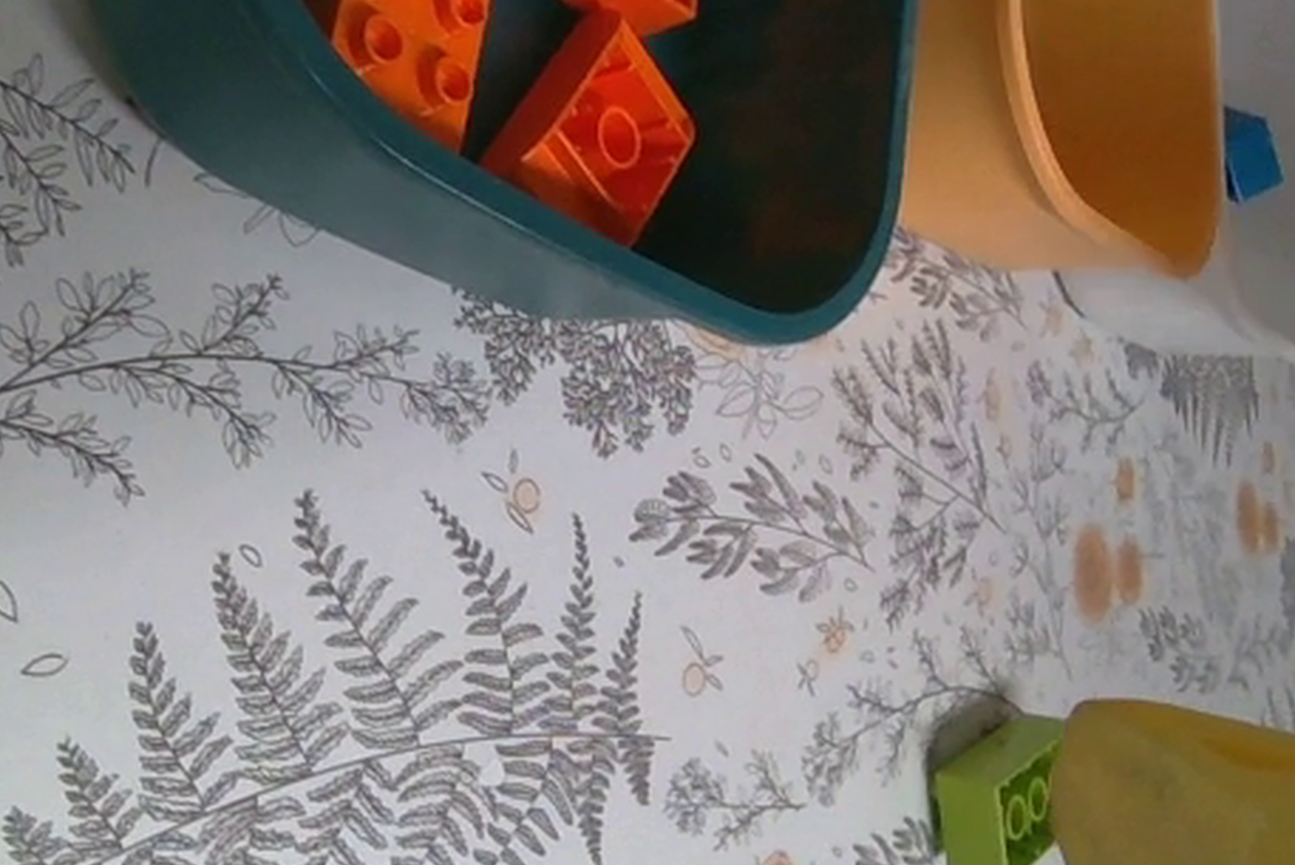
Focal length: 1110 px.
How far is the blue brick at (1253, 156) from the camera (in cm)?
46.8
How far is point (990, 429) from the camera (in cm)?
39.2
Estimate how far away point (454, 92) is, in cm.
20.5
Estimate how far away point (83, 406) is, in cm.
17.9
